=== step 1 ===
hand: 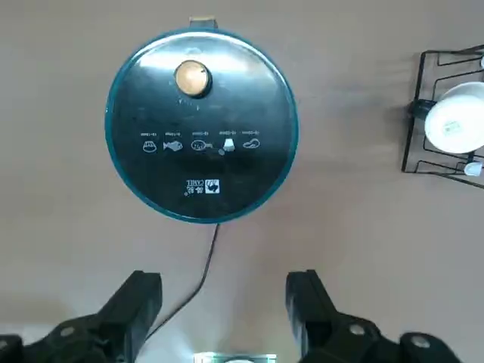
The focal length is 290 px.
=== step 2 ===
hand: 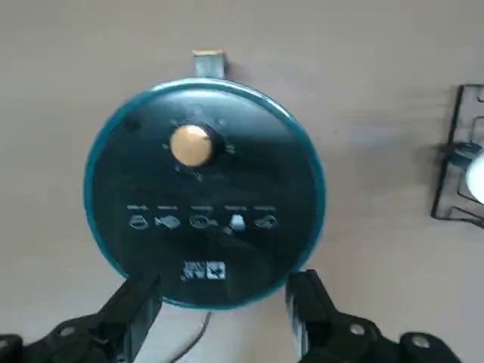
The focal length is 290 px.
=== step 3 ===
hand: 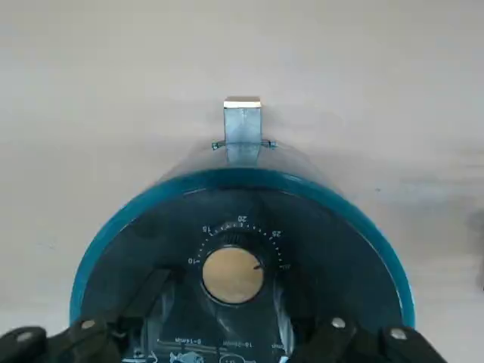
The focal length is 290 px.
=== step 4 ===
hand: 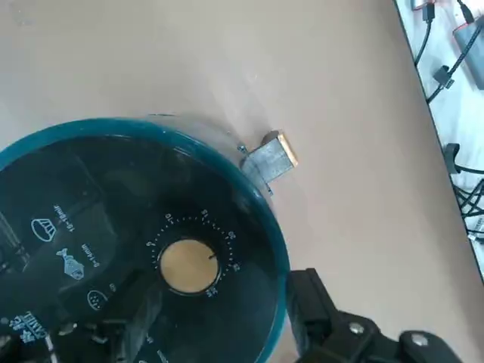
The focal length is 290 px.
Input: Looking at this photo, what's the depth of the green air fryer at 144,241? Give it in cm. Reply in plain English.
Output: From the viewpoint of this photo, the green air fryer at 144,241 is 17.0 centimeters away.
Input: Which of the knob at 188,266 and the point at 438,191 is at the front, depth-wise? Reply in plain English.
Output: Between the point at 438,191 and the knob at 188,266, the nearer to the camera turns out to be the knob at 188,266.
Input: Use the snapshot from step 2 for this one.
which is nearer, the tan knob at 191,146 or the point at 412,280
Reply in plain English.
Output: Of the tan knob at 191,146 and the point at 412,280, the one in front from the camera's view is the tan knob at 191,146.
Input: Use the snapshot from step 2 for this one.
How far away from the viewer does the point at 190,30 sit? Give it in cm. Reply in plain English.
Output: From the lens, the point at 190,30 is about 46.0 centimeters away.
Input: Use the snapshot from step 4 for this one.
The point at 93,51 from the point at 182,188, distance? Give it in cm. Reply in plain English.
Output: Straight-line distance, the point at 93,51 to the point at 182,188: 33.8 centimeters.
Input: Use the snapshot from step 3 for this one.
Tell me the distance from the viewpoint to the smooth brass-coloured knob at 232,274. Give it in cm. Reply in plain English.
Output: The distance from the camera to the smooth brass-coloured knob at 232,274 comes out to 14.4 centimeters.
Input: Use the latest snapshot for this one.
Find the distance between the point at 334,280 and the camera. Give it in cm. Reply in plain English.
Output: The depth of the point at 334,280 is 47.4 centimeters.
